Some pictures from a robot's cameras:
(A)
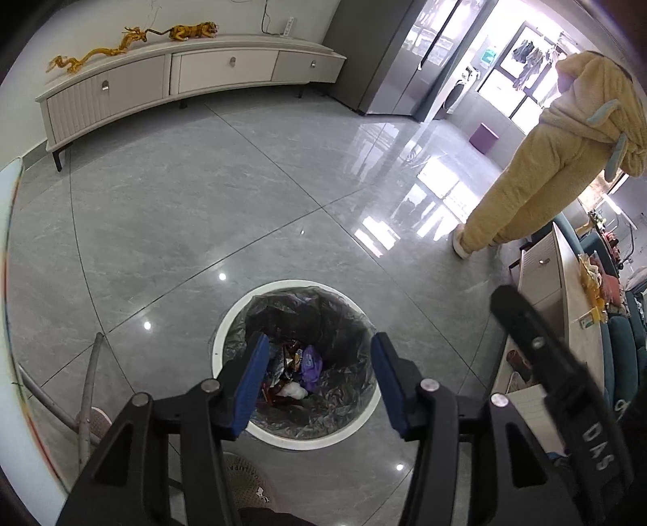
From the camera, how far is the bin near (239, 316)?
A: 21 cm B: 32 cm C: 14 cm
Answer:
B
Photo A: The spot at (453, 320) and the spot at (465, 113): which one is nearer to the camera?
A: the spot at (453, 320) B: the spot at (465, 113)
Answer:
A
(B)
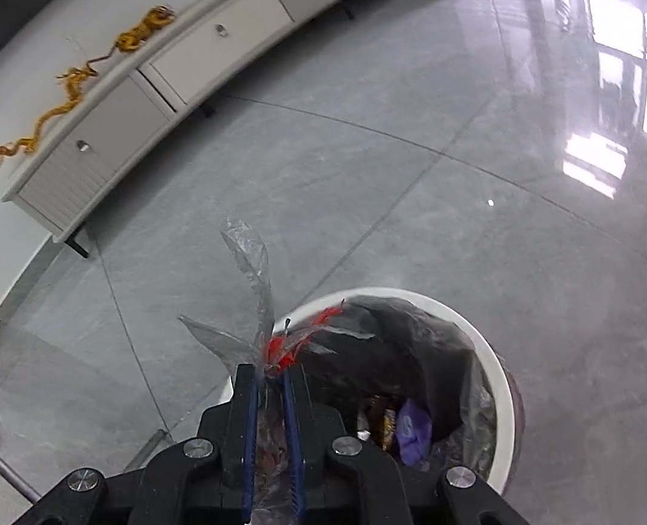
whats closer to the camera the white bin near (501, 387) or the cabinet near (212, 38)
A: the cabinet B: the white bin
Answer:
B
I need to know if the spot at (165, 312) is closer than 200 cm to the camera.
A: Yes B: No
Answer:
A
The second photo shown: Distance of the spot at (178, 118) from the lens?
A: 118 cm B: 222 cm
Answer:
A
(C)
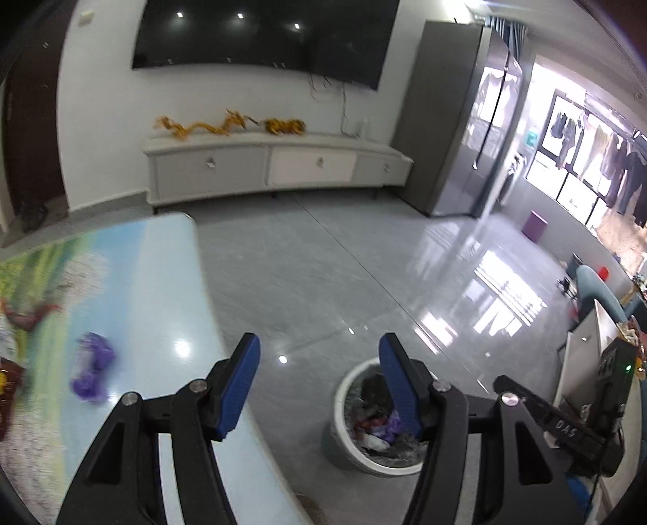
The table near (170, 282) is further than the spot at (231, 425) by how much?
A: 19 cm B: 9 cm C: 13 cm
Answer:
A
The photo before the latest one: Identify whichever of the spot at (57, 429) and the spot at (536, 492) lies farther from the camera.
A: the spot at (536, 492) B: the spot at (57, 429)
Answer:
B
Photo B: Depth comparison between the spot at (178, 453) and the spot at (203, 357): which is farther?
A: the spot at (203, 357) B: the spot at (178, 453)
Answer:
A
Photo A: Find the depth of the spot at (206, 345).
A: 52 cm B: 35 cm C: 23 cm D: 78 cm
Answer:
A
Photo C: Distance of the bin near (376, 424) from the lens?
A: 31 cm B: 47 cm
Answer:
B
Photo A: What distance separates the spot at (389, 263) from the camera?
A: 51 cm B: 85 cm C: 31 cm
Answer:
B
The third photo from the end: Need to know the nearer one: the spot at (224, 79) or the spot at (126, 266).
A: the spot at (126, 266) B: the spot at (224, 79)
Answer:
A
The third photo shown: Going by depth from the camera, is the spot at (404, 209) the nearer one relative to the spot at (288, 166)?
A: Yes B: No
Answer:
B
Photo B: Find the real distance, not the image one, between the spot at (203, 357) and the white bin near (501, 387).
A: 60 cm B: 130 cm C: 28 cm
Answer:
A
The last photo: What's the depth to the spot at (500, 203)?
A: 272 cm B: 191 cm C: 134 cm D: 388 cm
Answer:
A
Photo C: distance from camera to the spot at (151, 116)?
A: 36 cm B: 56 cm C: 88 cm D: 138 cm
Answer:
C
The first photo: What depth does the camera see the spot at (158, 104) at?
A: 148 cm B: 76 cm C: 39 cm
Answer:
B
